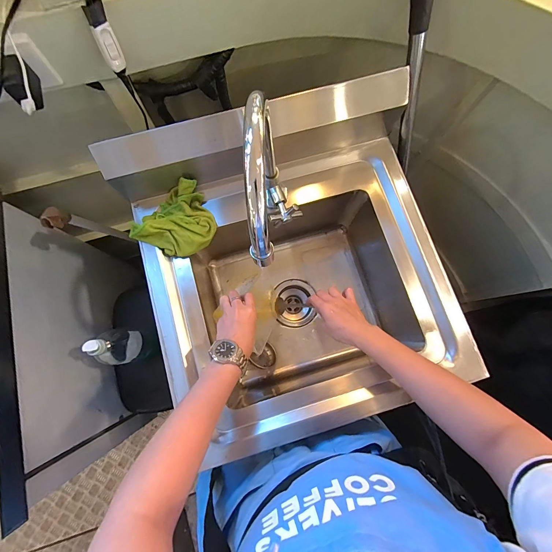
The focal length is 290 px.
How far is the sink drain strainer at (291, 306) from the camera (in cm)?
72.1
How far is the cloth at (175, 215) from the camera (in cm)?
50.2
